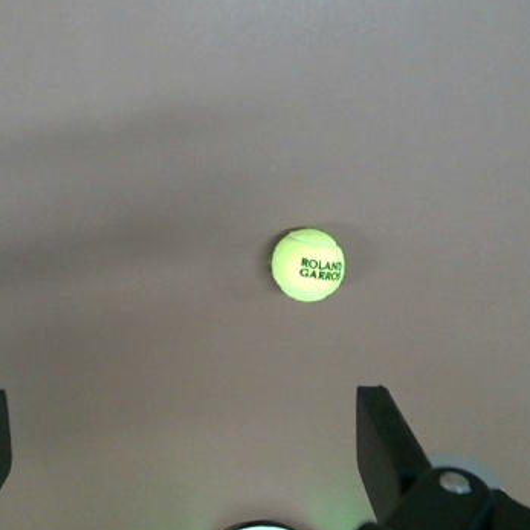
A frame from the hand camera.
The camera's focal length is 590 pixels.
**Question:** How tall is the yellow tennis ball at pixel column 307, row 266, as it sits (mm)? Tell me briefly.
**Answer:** I'd say 62 mm.

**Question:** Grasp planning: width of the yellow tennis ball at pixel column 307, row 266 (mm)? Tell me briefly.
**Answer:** 67 mm wide.

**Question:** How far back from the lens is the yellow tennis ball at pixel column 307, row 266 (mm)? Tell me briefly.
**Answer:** 536 mm from the camera.

